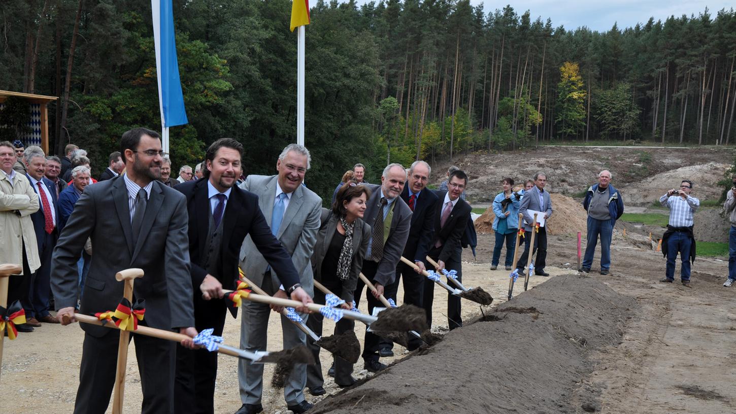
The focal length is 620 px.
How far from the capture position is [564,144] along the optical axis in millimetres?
72312

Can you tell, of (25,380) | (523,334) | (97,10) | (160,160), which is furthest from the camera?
(97,10)

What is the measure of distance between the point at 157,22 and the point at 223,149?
8774 mm

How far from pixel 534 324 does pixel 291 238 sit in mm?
3977

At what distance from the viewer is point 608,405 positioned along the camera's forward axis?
18.5ft

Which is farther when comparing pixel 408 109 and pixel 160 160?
pixel 408 109

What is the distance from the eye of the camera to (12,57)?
28703mm

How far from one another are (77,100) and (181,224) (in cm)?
2703

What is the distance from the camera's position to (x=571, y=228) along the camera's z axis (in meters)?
24.1

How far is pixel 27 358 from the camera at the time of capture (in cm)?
628

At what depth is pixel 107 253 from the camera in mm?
3605

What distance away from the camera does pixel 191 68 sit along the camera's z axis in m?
30.6

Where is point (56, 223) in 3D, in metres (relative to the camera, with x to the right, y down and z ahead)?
(-3.94, 0.21, 7.78)

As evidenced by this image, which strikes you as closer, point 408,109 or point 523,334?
point 523,334

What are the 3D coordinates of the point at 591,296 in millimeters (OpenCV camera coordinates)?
(3706, 1485, 10219)

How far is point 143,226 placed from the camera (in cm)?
363

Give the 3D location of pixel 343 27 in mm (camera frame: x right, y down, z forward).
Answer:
(-1771, -13180, 45281)

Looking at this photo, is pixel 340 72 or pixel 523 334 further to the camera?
pixel 340 72

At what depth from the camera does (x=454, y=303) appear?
8.34 meters

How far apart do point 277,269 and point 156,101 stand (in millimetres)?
27596

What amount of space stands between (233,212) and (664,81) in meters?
80.5

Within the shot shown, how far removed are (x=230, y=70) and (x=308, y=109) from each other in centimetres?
704

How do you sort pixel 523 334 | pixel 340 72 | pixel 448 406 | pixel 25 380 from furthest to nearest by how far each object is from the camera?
pixel 340 72 > pixel 523 334 > pixel 25 380 > pixel 448 406
